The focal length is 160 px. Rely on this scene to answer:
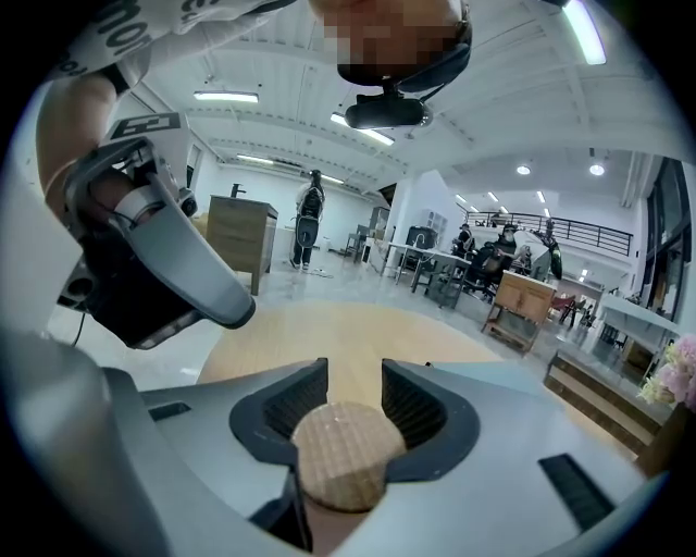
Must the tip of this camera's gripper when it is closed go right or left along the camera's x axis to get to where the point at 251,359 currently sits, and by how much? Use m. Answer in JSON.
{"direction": "left", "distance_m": 0.108}

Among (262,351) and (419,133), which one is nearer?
(262,351)

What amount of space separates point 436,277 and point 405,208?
1.98m

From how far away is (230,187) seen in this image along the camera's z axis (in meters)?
4.16

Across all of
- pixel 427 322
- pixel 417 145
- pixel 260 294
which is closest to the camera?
pixel 427 322

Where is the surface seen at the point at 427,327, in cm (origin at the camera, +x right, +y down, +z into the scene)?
(17.4, 11.2, 34.9)

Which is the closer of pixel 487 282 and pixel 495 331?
pixel 495 331

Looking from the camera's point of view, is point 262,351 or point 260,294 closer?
point 262,351

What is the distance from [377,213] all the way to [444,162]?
248.3 cm

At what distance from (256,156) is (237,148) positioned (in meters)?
0.61

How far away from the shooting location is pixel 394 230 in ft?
13.97

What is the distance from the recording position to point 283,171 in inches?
174.60

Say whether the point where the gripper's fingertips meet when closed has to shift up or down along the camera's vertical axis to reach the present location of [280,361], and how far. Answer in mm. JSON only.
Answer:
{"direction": "down", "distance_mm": 43}

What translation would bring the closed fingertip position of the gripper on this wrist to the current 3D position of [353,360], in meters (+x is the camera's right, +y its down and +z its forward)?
(0.010, 0.055, 0.098)

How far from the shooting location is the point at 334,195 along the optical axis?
4.80 m

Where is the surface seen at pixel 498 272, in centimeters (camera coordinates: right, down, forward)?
(230.4, -10.5, 207.5)

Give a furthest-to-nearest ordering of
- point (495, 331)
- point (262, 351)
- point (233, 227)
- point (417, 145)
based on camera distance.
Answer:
1. point (417, 145)
2. point (495, 331)
3. point (233, 227)
4. point (262, 351)

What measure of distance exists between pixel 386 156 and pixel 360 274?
3.02 meters

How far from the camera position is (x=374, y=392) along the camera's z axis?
15.9 cm

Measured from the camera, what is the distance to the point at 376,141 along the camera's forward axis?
2.96m

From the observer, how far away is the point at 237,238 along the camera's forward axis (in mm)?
1115

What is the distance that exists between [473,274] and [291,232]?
3.25 metres

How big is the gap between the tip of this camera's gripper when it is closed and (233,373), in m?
0.13

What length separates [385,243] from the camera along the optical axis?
3.93m

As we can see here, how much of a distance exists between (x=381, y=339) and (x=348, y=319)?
77mm

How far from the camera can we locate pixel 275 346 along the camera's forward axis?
0.634 feet

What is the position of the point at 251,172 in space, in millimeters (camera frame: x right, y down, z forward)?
(-3177, -3389, 4189)
